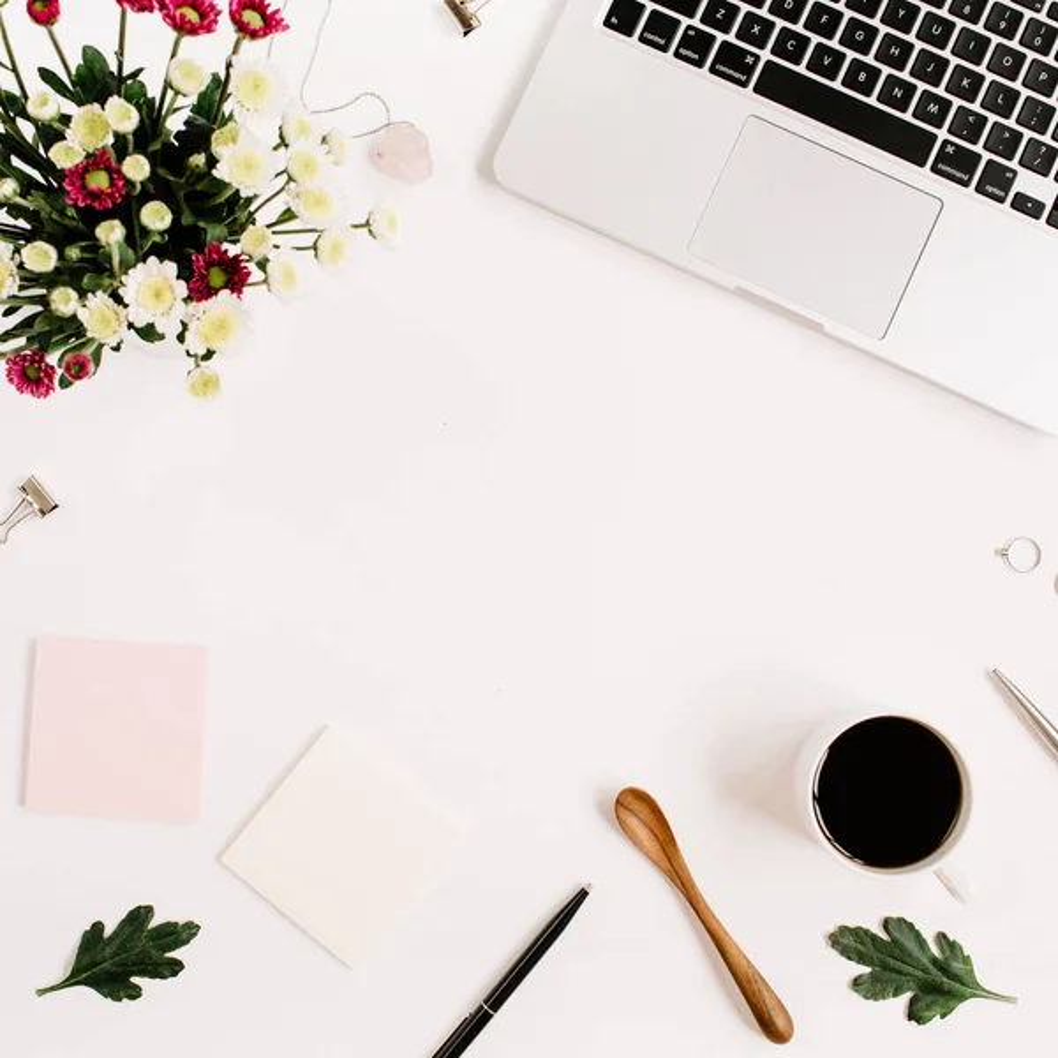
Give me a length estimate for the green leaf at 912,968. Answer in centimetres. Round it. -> 10 centimetres
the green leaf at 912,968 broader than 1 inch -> yep
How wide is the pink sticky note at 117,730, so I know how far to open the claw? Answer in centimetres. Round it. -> 10 centimetres
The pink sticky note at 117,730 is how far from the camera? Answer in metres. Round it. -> 0.84 metres
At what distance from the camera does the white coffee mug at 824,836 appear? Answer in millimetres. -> 808 millimetres
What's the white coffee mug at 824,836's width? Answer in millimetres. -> 79 millimetres
